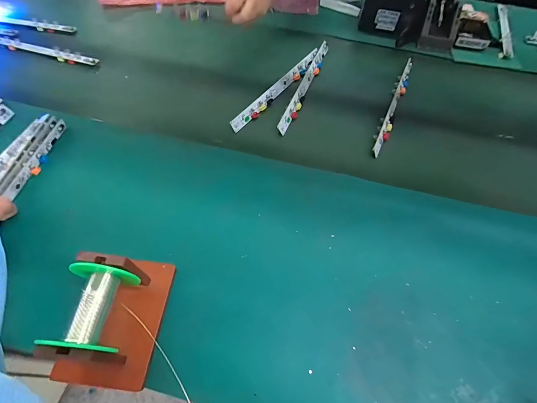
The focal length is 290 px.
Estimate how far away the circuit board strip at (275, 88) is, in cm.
58.2
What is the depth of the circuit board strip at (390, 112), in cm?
57.0
